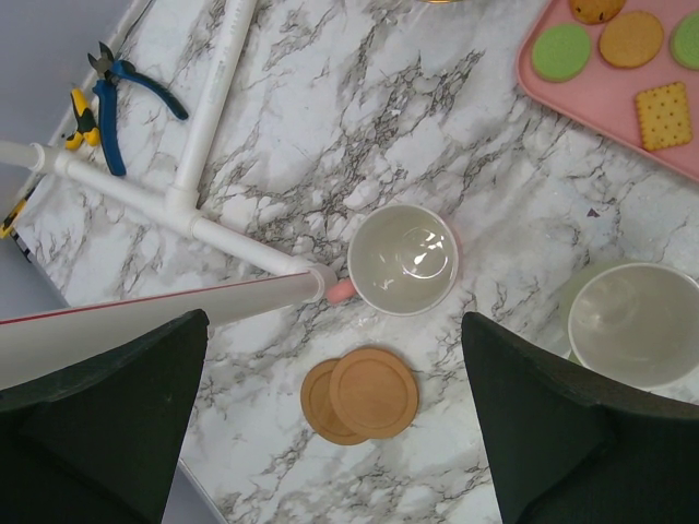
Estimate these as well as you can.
1. For this photo, is the spot at pixel (507,507) or the spot at pixel (236,166) closer to the camera? Answer in a sentence.
Between the spot at pixel (507,507) and the spot at pixel (236,166), the lens is nearest to the spot at pixel (507,507).
2. In this image, is the spot at pixel (80,310) over 300 millimetres away from the camera? Answer yes or no.
no
3. From this vantage point, how far off is the spot at pixel (496,397), in millimetres? Answer in a sentence.
Seen from the camera, the spot at pixel (496,397) lies at a depth of 115 millimetres.
